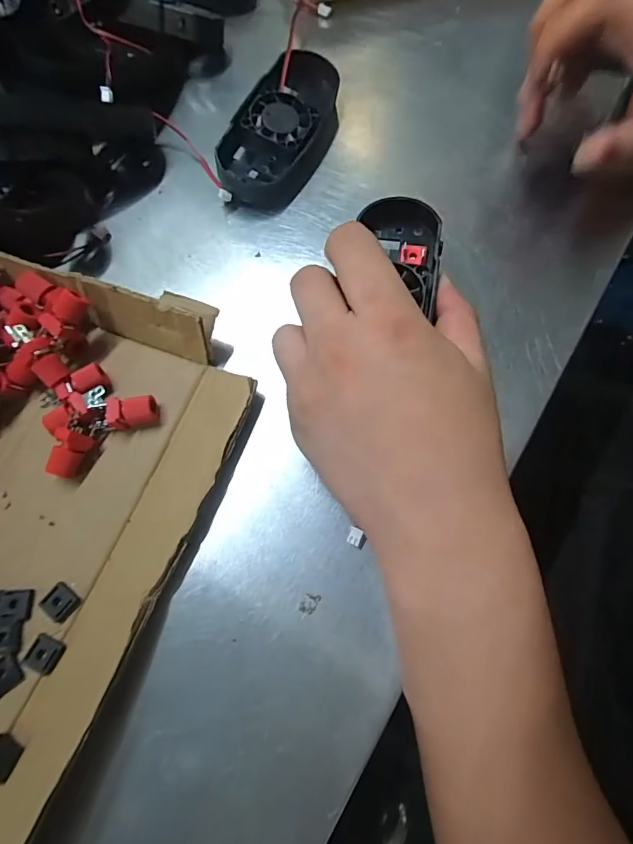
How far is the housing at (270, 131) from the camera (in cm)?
28.4
